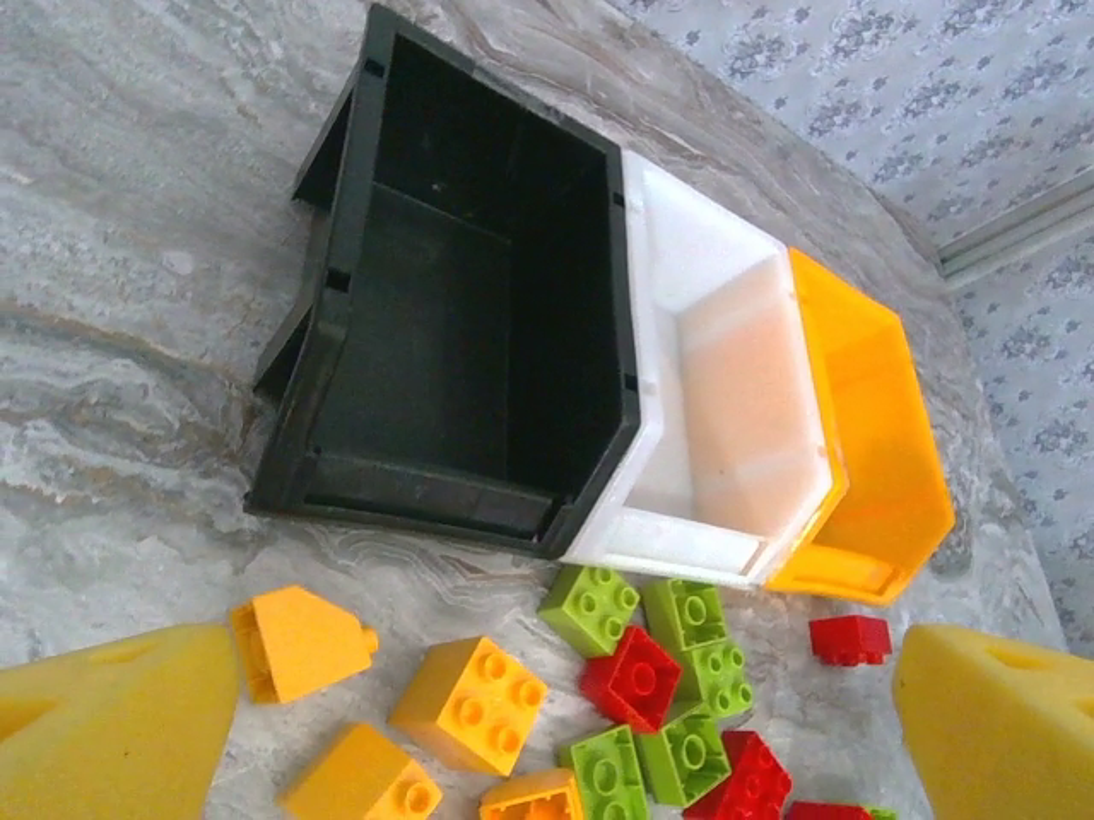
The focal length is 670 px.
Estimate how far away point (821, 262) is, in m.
0.579
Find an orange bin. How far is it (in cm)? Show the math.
Position in the image: (867, 542)
Edges: (856, 601), (877, 302)
Size in pixels = √((877 − 856)² + (601 − 302)²) = 300 px
True size ≈ 18.3 cm
Distance from the camera = focal length × true size ÷ size in pixels = 670 × 18.3 ÷ 300 = 40.9 cm
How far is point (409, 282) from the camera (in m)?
0.304
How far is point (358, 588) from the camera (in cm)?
24.4
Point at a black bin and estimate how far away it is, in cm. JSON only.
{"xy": [447, 371], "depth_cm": 29.9}
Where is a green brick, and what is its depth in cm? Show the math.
Position in the image: (587, 607)
Edges: (569, 642), (610, 571)
Size in pixels = √((610 − 569)² + (642 − 571)²) = 82 px
True size ≈ 3.4 cm
Distance from the camera = focal length × true size ÷ size in pixels = 670 × 3.4 ÷ 82 = 27.8 cm
